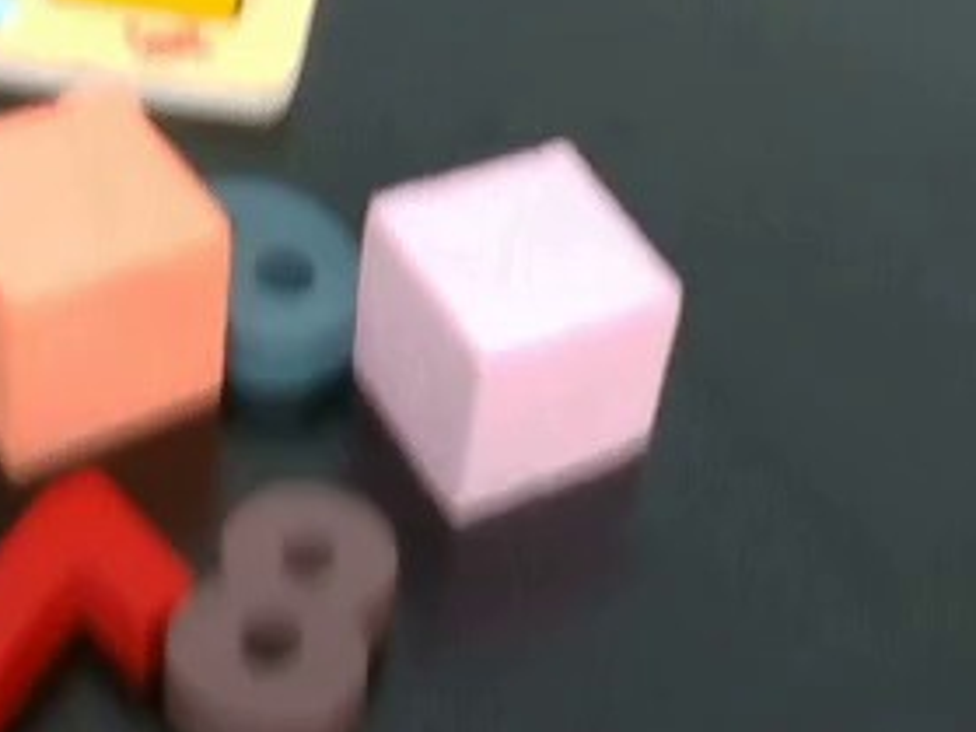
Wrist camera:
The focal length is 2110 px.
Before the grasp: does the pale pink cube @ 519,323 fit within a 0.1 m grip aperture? yes
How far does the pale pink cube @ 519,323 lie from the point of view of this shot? 30.1 cm
